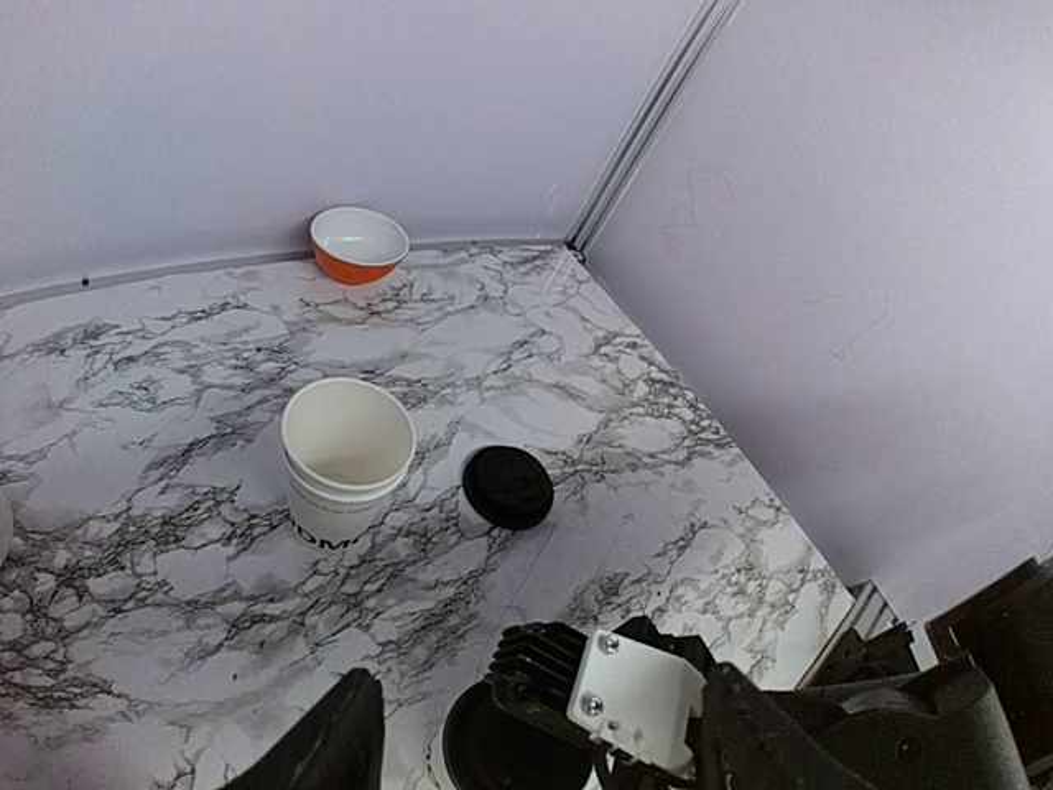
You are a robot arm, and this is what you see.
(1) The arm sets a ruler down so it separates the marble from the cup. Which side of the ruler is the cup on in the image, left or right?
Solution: right
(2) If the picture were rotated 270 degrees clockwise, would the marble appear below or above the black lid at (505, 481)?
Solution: below
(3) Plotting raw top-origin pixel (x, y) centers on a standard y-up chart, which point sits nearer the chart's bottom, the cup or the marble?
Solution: the cup
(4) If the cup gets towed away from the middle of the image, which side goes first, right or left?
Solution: left
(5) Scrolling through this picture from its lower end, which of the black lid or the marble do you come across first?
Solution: the marble
